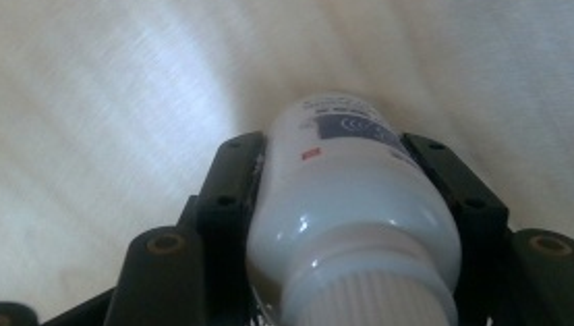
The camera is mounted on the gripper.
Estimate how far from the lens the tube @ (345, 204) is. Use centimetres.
about 6.7cm

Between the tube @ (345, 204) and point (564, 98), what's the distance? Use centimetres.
about 7.1cm

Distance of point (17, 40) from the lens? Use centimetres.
about 10.3cm

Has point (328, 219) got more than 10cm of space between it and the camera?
no

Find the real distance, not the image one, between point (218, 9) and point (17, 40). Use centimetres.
about 4.8cm

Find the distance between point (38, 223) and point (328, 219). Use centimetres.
about 9.1cm

